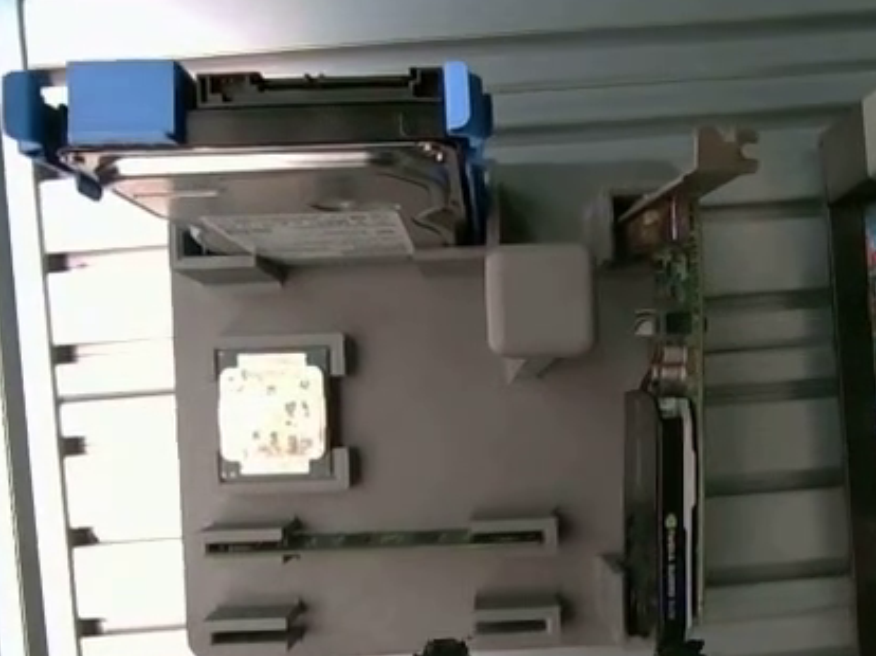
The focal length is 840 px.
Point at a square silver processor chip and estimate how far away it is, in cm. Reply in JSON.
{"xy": [271, 392], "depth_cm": 34.3}
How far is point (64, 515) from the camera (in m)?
0.363
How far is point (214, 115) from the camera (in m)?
0.208
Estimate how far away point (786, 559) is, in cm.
36.6
